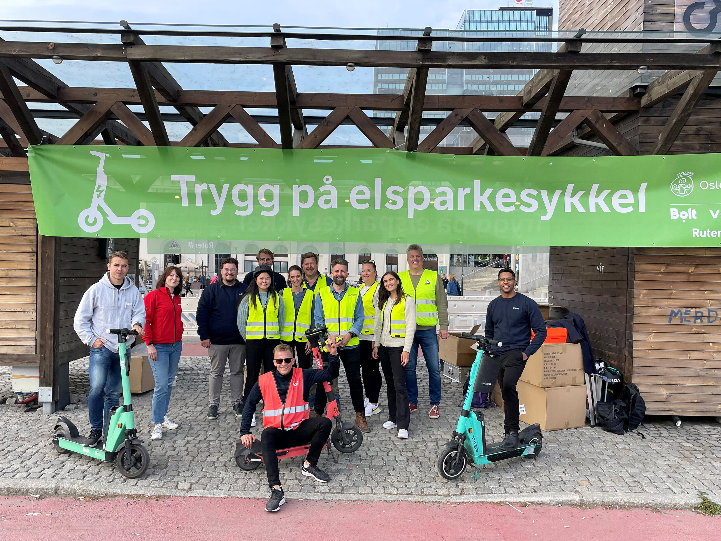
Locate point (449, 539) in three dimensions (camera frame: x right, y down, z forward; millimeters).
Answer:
(616, 1863, 3163)

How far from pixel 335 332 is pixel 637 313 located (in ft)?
11.8

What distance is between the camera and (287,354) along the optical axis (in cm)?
379

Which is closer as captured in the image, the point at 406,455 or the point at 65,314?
the point at 406,455

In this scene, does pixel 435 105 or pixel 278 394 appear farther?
pixel 435 105

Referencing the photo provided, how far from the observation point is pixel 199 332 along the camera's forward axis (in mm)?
5343

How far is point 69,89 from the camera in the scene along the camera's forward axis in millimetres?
5526

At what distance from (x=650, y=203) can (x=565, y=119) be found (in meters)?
1.37

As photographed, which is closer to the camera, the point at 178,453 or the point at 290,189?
the point at 178,453

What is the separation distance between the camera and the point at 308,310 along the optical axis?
17.0ft

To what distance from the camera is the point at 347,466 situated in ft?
13.8

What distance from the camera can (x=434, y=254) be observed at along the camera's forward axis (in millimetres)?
5471

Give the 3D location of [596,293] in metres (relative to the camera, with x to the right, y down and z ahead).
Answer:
(3.17, 0.31, 6.17)

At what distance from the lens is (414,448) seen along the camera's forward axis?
465 centimetres

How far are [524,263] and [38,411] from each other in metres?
21.2

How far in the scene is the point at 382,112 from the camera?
6.10 meters

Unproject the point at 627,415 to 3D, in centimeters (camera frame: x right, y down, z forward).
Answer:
(304, 165, 523)

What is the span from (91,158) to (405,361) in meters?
4.19

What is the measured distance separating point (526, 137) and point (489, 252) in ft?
7.21

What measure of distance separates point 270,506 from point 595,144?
5.42m

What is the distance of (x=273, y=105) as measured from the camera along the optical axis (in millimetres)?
5649
